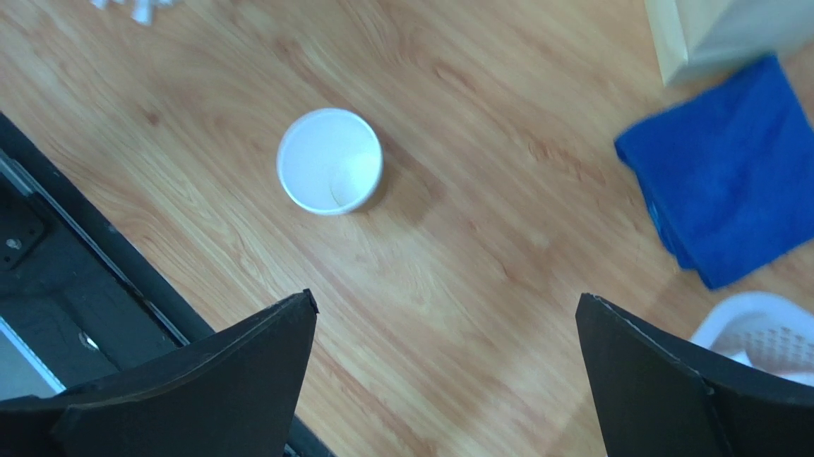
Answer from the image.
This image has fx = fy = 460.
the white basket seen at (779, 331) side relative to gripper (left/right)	Right.
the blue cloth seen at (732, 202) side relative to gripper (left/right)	Right.
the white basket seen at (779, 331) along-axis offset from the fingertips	0.086 m.
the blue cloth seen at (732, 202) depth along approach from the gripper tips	0.206 m.
